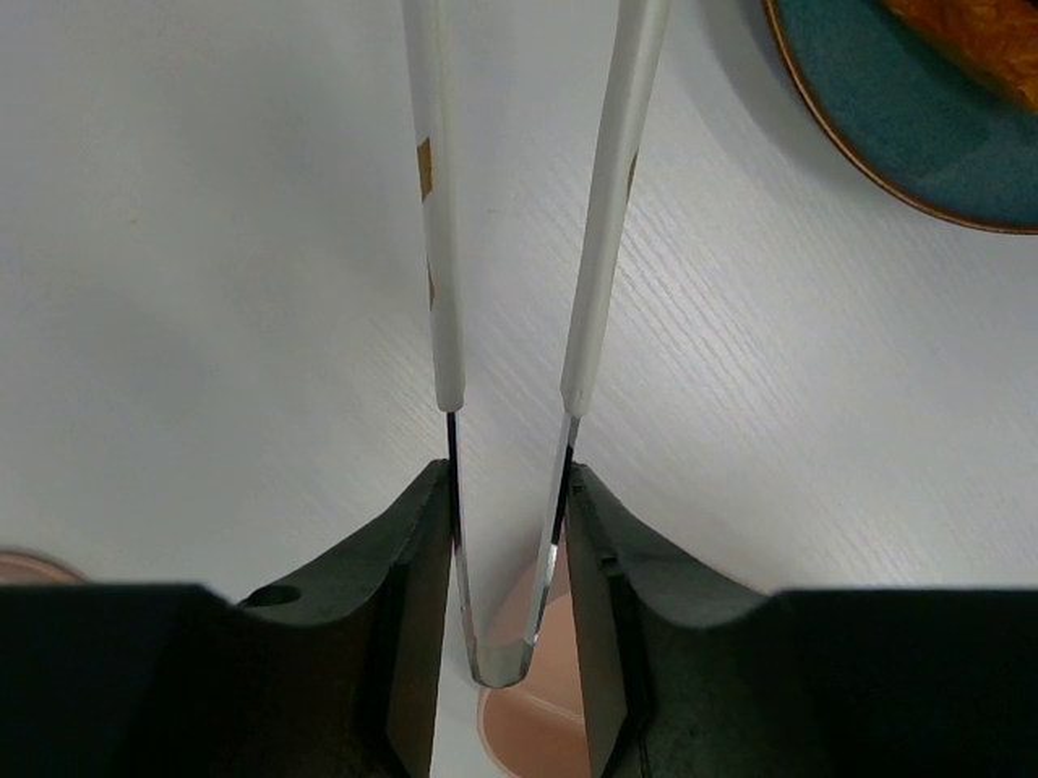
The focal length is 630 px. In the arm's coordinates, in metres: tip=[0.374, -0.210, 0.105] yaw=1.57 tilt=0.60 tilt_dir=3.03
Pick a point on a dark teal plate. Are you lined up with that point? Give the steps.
Dark teal plate: at (938, 141)
Spot straight below the gripper: (498, 380)
Offset right in the picture: about 0.142 m
Offset up in the picture: about 0.085 m
Picture right, in the arm's axes = (cos(yaw), sin(yaw)) = (cos(1.57), sin(1.57)) = (0.001, 1.000)
Picture up, in the arm's axes = (-sin(yaw), cos(yaw)) = (-1.000, 0.001)
Move = offset right * picture right + offset up * picture up = 0.142 * (0.001, 1.000) + 0.085 * (-1.000, 0.001) = (-0.085, 0.142) m
New position = tip + move = (0.374, -0.210) + (-0.085, 0.142) = (0.289, -0.068) m
Length of the move = sqrt((-0.085)^2 + 0.142^2) = 0.165 m
Lined up (within 0.02 m)? 0.165 >= 0.02, so no
